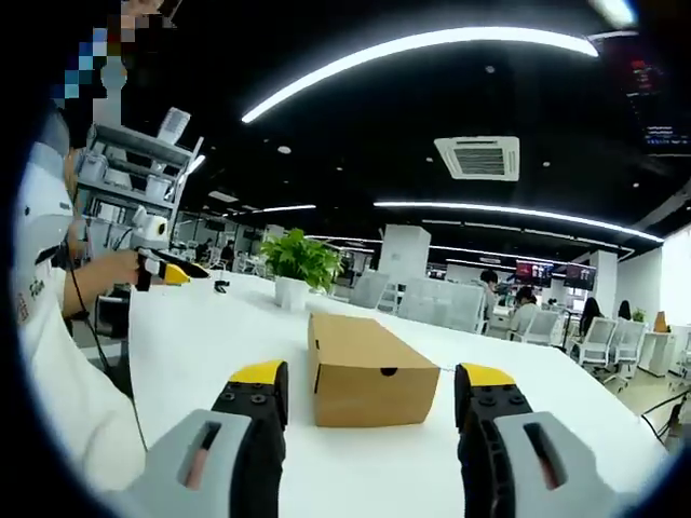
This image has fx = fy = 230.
> Estimate how far from the lens the box located at x=373, y=372 is. Report lengths in m. Number only.
0.24
> Does the spot at x=516, y=372 or the spot at x=461, y=153 sit farther from the camera?
spot at x=461, y=153
> Which of the spot at x=455, y=159 and the spot at x=226, y=303 is the camera farther from?
spot at x=455, y=159
> Next: the spot at x=401, y=335 or the spot at x=469, y=266, which is closer to the camera?
spot at x=401, y=335
> Give me the range from the camera to the spot at x=511, y=166. Report lengths in m. Number only.
2.08
